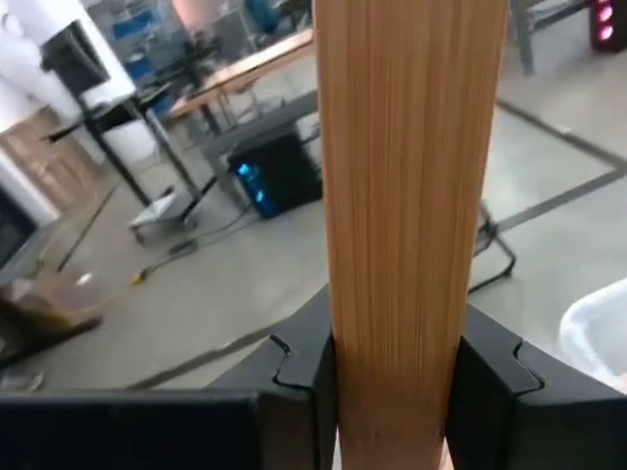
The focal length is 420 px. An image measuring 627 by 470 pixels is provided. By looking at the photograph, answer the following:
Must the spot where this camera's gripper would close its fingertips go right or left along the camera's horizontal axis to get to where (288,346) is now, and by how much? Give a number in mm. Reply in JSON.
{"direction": "left", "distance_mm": 23}

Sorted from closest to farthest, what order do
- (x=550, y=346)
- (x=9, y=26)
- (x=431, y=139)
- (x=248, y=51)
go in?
(x=431, y=139), (x=550, y=346), (x=248, y=51), (x=9, y=26)

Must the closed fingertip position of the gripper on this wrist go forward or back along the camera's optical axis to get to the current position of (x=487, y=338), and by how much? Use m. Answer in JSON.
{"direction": "back", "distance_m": 0.035}

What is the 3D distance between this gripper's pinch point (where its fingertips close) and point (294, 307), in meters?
2.018

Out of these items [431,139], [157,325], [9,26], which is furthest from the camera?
[9,26]

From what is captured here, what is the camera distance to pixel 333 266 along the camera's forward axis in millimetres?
69

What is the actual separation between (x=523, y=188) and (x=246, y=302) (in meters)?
1.556

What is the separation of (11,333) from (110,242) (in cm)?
119.6

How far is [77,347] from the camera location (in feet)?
8.762

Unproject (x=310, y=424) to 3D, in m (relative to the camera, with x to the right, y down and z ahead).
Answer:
(0.000, 0.028, 0.062)

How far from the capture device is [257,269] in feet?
8.256

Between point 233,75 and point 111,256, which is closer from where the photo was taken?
point 233,75

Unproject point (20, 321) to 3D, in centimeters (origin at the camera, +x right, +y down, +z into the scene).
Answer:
(-184.8, 55.0, 279.1)

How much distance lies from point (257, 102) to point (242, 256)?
1.402 metres

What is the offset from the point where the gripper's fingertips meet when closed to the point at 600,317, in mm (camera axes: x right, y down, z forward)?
(175, 36, 161)

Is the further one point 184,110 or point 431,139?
point 184,110

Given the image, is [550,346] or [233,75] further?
[233,75]

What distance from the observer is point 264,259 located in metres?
2.576

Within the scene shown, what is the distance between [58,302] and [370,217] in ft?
10.955

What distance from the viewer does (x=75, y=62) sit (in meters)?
2.839

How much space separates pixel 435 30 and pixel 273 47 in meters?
3.151

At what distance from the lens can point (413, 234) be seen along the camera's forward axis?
0.208 feet

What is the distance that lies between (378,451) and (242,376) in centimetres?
4.0

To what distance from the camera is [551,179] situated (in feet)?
6.680

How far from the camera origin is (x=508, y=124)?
264.5 centimetres

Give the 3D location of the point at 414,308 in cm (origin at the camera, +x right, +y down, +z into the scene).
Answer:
(1.7, 1.2, 6.9)

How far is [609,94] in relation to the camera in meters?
2.410
